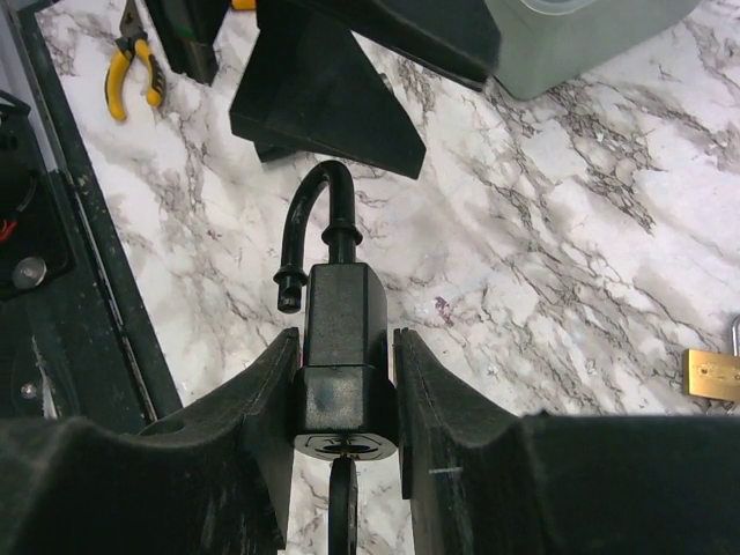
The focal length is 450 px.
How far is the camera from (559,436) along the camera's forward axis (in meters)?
0.032

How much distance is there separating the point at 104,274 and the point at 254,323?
0.486 feet

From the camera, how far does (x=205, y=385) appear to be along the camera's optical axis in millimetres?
346

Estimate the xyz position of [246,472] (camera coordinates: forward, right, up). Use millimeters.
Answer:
(78, -22, -33)

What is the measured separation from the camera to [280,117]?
17.3cm

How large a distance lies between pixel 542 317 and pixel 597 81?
222mm

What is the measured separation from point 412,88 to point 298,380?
36.3cm

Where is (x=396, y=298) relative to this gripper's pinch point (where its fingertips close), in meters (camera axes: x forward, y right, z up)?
(0.201, 0.023, 0.006)

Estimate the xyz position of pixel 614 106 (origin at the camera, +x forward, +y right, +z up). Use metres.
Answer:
(0.384, 0.206, 0.149)

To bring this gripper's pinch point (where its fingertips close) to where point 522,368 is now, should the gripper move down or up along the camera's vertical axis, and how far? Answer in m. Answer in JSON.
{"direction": "down", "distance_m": 0.043}

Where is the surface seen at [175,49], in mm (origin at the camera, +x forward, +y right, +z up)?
(146, -65, 75)

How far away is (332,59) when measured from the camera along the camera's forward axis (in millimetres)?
179

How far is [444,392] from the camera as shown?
91 mm

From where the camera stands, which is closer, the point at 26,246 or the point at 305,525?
the point at 305,525

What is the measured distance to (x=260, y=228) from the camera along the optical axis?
0.383 m

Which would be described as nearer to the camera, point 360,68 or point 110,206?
point 360,68

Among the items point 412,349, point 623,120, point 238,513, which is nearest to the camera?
point 238,513

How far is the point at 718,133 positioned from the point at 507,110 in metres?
0.170

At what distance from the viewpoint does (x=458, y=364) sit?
1.081ft

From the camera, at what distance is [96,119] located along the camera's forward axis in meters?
0.443

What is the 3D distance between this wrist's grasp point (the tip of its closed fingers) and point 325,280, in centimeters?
3.2

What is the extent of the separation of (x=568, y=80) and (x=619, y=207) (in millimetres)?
128

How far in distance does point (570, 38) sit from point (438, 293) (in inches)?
8.13

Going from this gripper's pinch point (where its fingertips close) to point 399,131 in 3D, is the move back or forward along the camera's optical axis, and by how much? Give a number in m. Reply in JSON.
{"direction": "forward", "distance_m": 0.032}

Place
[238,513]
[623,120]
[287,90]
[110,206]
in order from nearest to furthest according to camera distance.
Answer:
[238,513] → [287,90] → [623,120] → [110,206]

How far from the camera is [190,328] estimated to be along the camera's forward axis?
0.362m

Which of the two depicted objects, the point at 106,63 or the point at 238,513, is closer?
the point at 238,513
